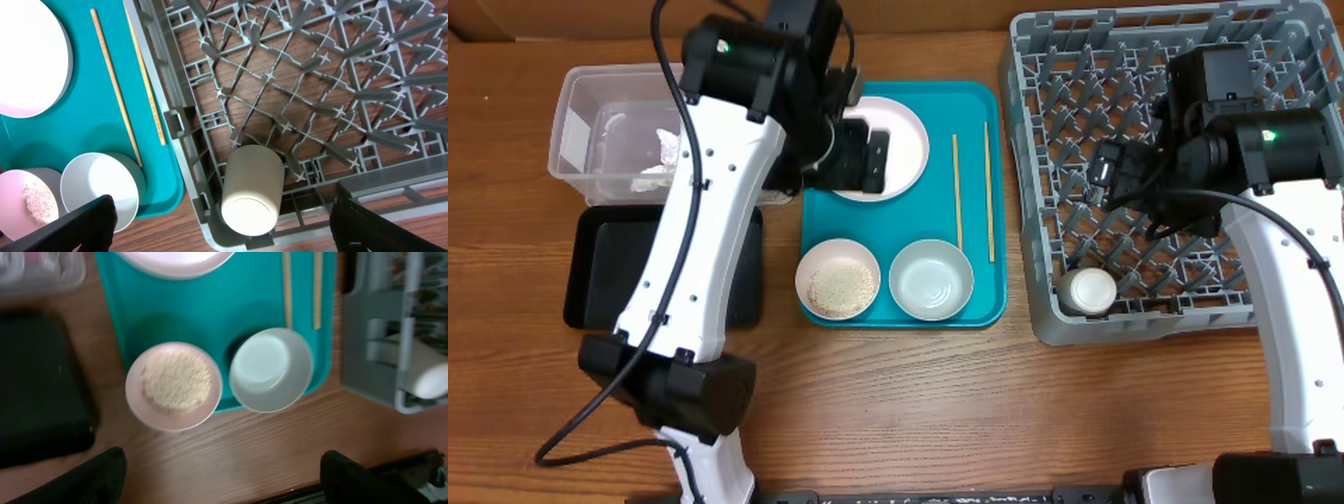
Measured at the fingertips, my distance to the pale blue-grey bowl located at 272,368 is 27.4 cm.
